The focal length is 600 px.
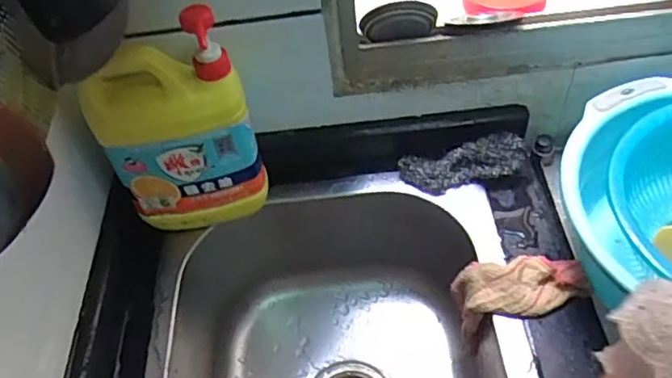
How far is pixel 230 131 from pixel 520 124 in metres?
0.334

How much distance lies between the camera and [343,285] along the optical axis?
819 mm

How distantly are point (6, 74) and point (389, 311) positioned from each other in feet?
1.753

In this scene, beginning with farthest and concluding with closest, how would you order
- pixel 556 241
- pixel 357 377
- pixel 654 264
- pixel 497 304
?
pixel 357 377 > pixel 556 241 > pixel 497 304 > pixel 654 264

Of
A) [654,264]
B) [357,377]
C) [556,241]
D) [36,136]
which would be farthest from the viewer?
[357,377]

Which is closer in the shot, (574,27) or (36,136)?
(36,136)

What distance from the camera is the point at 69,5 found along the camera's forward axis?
39.6cm

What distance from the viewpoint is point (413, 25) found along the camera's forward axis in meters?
0.612

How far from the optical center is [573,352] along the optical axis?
1.818 ft

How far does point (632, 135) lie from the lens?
595mm

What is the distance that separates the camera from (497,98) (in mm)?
678

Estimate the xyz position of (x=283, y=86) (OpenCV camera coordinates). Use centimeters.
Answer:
(-5.8, -11.3, 65.8)

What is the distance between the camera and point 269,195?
0.699 metres

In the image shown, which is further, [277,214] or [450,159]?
[277,214]

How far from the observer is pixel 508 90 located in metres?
0.670

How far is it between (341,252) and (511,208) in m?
0.244

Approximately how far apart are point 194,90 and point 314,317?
38.3 cm

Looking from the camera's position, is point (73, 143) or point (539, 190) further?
point (539, 190)

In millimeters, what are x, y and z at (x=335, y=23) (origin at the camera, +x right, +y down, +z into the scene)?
(0, -168, 603)

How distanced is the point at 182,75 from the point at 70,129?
5.88 inches

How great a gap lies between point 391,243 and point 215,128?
12.84 inches

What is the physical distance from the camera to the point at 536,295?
58.0cm

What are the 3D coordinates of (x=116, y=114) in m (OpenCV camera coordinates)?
(-0.202, -0.069, 0.550)
